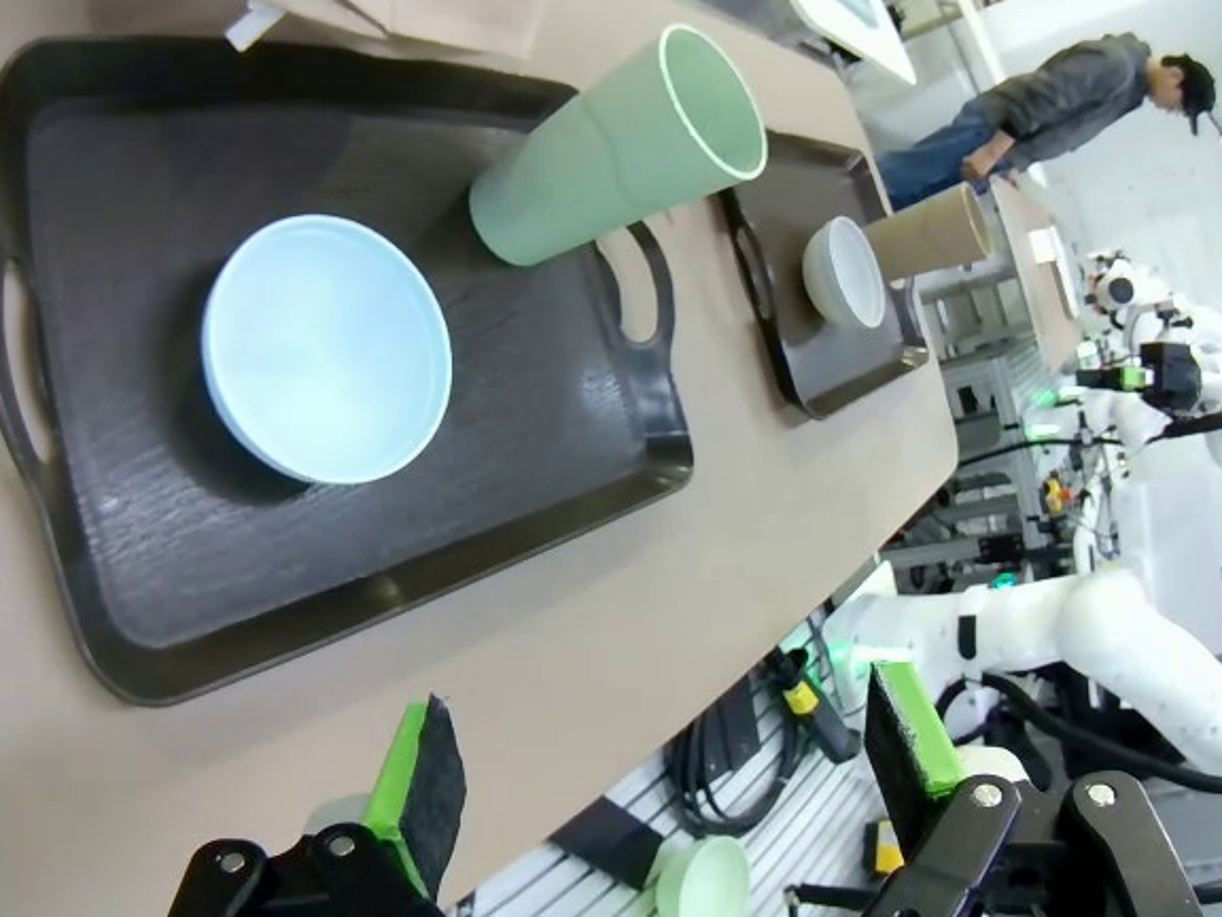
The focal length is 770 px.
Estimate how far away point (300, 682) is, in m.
0.328
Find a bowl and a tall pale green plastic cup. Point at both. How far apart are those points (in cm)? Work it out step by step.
Bowl: at (327, 359), depth ≈ 31.6 cm
Tall pale green plastic cup: at (662, 132), depth ≈ 33.6 cm
Offset in the image plane ≈ 18.0 cm
Depth offset = 33.6 − 31.6 = 2.0 cm
Total distance = √(offset in the image plane² + depth offset²) = √(18.0² + 2.0²) = 18.1 cm
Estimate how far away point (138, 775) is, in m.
0.253
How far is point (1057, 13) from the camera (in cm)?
302.3
